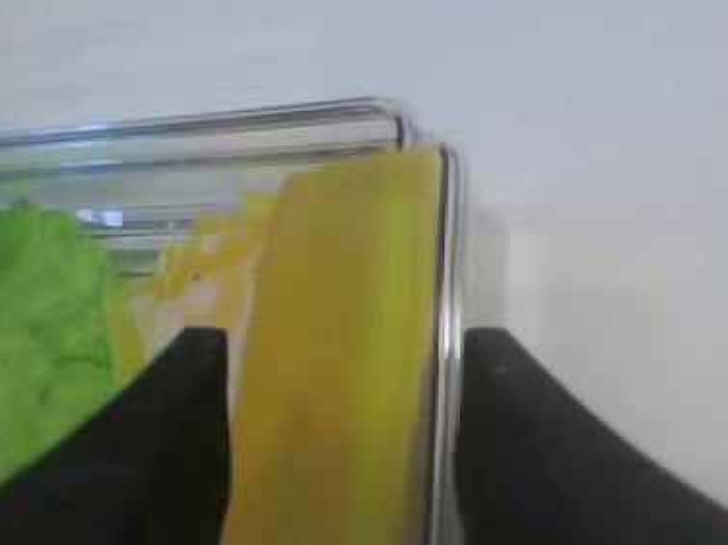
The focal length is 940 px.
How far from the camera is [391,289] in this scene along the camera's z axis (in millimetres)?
169

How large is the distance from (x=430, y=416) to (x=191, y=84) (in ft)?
0.507

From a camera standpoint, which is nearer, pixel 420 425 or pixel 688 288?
pixel 420 425

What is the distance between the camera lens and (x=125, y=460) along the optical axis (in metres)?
0.084

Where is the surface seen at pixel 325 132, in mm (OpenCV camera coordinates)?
(-8, -29, 192)

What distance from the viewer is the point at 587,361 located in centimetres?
22.7

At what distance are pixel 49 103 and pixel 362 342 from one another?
0.198m

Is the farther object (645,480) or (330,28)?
(330,28)

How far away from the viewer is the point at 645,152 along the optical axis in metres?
0.229

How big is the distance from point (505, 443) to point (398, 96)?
0.181 m

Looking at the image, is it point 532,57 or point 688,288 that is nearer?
point 688,288

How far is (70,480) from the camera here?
3.17 inches

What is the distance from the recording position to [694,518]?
0.075 metres

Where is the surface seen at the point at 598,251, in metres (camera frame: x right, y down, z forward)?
(0.057, -0.005, 0.230)

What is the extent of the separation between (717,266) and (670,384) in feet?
0.095

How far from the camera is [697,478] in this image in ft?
0.698

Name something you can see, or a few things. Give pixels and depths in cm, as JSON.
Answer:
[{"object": "cheese", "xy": [334, 408], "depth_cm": 17.4}]

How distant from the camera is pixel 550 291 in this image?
9.21 inches
